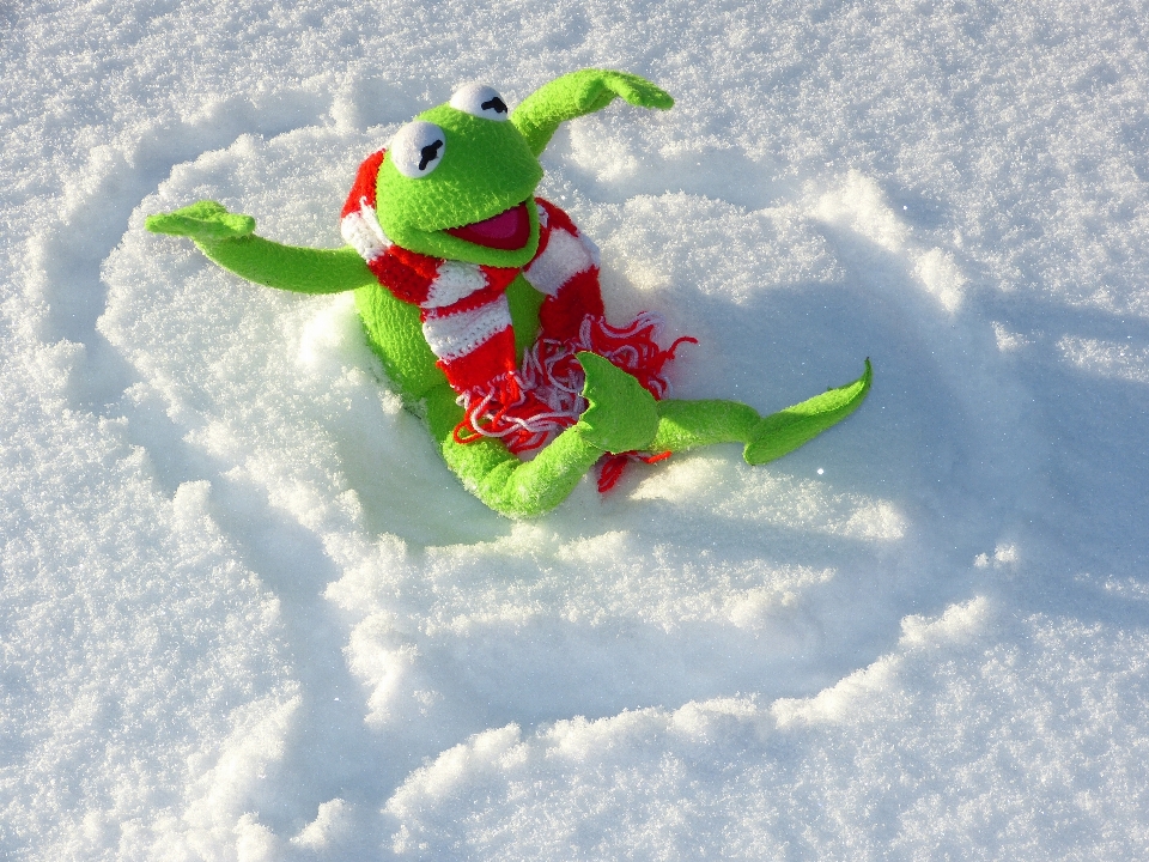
(1) Give the depth of the striped scarf located at <491, 334> relative to the camera. I need it in mm. No need to be exact.
Solution: The depth is 1121 millimeters.
